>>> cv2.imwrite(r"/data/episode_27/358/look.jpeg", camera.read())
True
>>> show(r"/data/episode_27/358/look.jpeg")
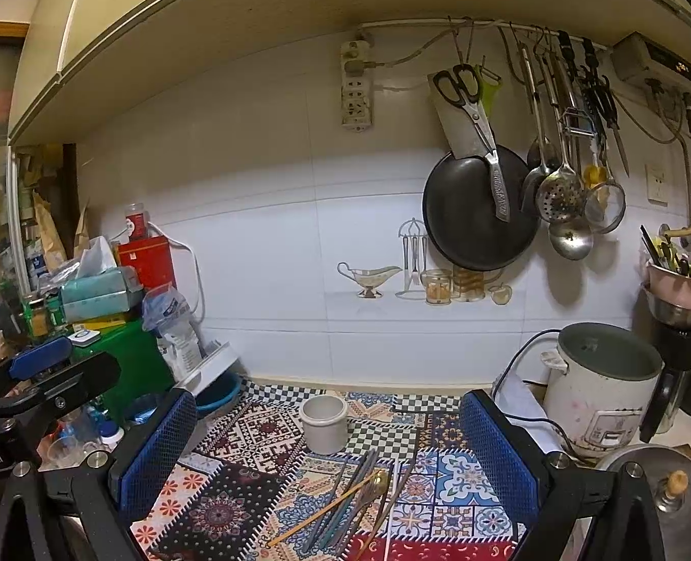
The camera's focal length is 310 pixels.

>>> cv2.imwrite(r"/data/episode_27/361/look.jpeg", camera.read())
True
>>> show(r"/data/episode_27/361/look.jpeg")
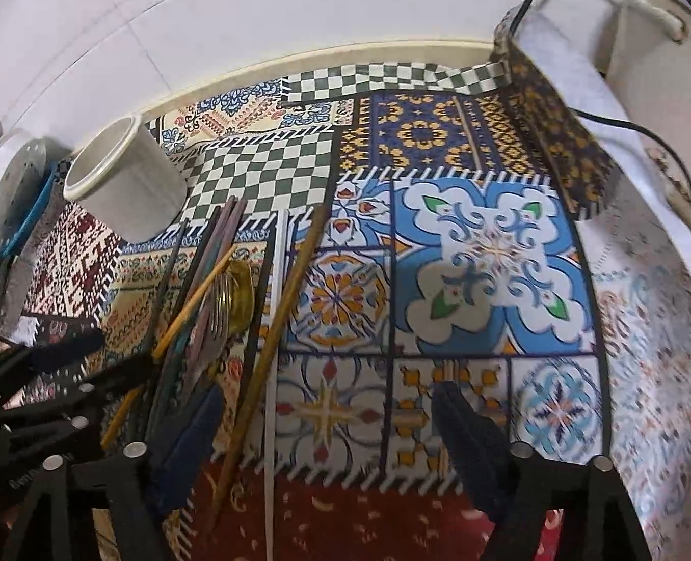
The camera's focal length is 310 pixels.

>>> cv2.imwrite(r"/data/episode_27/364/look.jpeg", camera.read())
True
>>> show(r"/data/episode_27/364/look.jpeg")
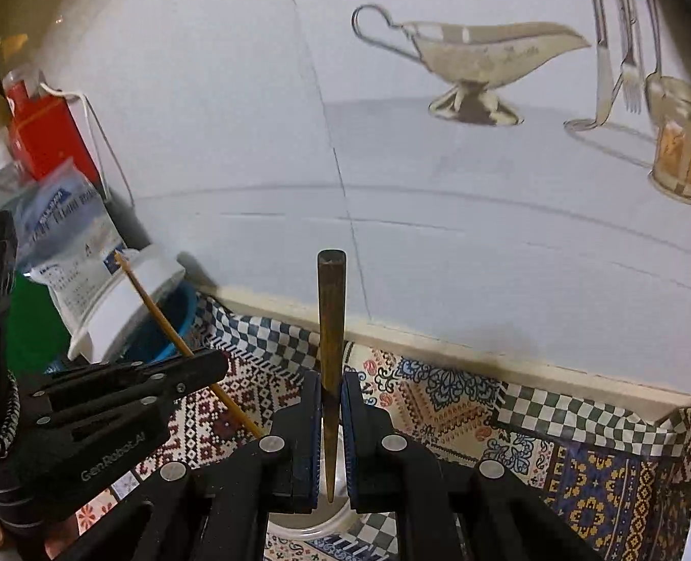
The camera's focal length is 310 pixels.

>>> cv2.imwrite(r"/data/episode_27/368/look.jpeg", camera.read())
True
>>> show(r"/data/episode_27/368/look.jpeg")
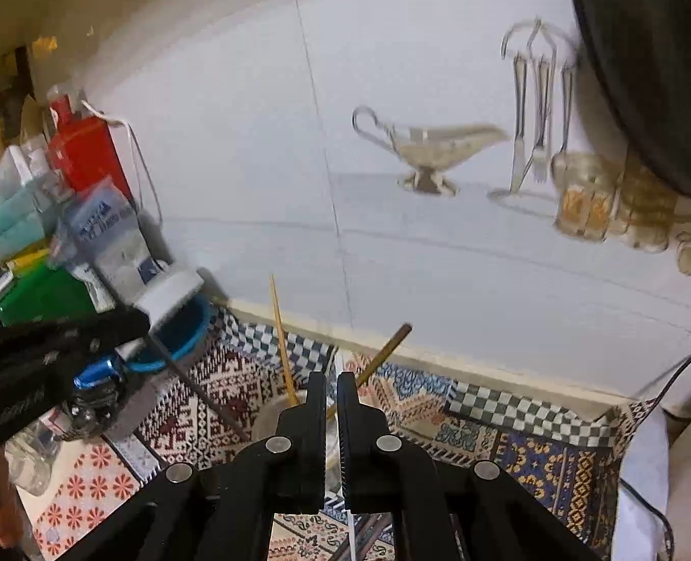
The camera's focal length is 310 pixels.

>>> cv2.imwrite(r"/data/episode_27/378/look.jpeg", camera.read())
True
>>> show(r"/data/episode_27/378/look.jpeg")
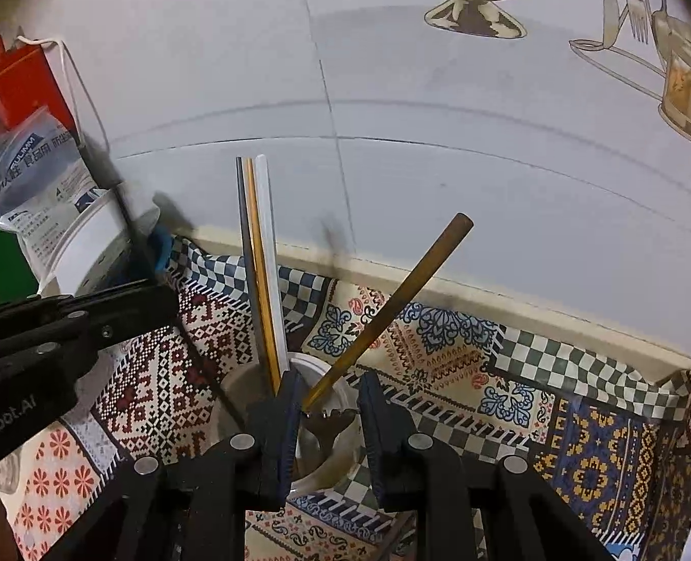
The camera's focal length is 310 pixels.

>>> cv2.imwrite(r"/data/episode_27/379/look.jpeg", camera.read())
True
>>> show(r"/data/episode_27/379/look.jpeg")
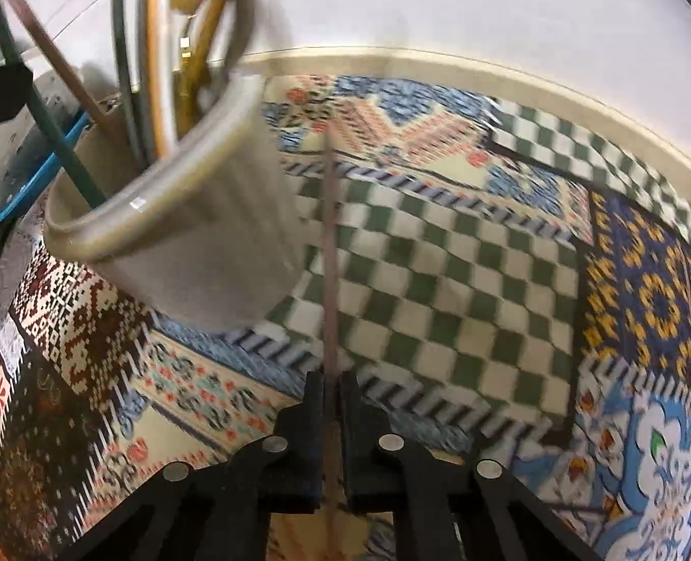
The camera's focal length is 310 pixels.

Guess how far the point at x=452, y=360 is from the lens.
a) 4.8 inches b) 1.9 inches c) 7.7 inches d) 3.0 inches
a)
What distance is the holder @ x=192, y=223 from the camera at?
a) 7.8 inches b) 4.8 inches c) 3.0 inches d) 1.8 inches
c)
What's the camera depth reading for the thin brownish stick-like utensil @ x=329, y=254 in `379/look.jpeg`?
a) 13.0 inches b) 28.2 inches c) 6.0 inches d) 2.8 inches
c)
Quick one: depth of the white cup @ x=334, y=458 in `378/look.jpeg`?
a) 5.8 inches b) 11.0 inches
a)
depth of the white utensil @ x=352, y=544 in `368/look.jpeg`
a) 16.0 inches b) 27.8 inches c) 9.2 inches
c)
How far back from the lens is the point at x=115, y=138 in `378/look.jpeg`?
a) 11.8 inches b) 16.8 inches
a)
